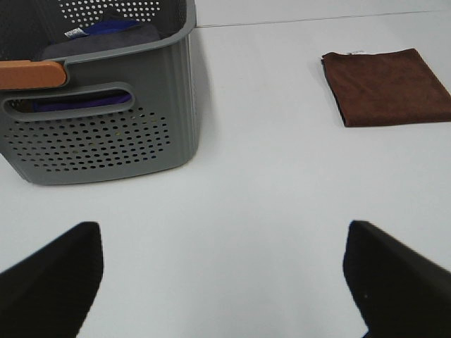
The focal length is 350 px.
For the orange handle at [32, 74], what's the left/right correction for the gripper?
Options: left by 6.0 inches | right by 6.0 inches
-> left by 6.0 inches
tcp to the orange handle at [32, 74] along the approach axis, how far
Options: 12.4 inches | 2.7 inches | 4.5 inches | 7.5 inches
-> 7.5 inches
